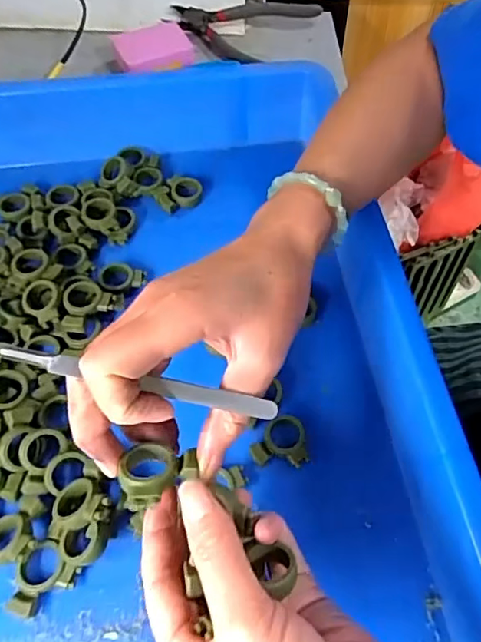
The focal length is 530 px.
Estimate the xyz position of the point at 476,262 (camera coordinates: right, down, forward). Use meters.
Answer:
(0.635, -0.159, 1.345)

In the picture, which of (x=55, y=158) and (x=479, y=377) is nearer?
(x=479, y=377)

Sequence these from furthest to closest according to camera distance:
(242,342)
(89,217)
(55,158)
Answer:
(55,158)
(89,217)
(242,342)

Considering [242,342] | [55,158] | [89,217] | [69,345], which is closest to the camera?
[242,342]

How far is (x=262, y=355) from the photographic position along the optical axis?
0.262 meters

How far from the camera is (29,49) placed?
58.2 centimetres

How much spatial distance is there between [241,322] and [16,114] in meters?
0.322

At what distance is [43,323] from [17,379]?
0.042 m

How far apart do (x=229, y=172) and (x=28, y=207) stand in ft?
0.561

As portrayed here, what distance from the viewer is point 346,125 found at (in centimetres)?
32.5

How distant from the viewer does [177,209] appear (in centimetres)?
46.0

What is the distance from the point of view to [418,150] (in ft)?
1.153

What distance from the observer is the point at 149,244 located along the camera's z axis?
44.5 cm

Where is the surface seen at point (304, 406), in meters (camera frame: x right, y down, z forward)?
(0.045, 0.058, 0.369)

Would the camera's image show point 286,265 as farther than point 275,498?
No

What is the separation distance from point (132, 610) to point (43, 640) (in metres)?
0.047

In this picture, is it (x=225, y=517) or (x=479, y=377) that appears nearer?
(x=225, y=517)

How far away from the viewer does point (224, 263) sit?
265mm

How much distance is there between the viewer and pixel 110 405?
240 millimetres

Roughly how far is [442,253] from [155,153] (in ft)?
2.077

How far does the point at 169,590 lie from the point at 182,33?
21.85 inches

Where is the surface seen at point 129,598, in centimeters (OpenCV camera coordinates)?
(-6.0, 15.5, 31.9)

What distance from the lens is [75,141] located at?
481 millimetres
